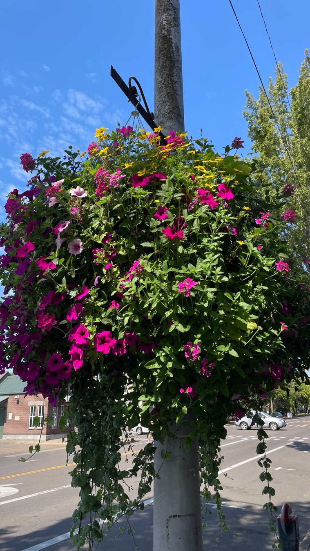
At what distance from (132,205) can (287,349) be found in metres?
0.96

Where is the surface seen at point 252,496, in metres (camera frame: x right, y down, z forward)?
(2.13, 4.83, 9.13)

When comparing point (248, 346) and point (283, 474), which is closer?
point (248, 346)

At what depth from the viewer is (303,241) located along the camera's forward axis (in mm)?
13391

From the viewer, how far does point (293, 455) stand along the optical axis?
53.0ft

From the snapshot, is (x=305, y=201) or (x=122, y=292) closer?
(x=122, y=292)

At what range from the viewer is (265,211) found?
2023 millimetres

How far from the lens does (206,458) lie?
201 centimetres

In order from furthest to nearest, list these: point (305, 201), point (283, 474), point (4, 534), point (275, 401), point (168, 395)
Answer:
point (275, 401) → point (305, 201) → point (283, 474) → point (4, 534) → point (168, 395)

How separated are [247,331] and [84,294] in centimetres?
65

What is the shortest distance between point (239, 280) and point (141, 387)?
58 centimetres

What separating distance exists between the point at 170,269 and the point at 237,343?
0.37 m

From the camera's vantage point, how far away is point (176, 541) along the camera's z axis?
5.90 ft

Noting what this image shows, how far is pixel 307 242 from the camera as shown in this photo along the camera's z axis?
44.5 ft

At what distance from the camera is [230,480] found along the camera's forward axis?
1095cm

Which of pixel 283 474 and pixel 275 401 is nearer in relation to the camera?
pixel 283 474

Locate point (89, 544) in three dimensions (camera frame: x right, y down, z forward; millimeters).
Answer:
(-268, 1104, 1716)

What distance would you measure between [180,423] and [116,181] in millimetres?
1039

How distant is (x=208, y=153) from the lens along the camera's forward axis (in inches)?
75.6

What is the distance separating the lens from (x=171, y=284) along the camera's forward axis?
5.08ft

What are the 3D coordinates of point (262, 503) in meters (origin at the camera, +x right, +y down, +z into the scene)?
(2.20, 4.65, 8.54)

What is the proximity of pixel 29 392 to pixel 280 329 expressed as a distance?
3.67 ft

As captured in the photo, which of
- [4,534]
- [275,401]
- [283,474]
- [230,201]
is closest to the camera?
[230,201]
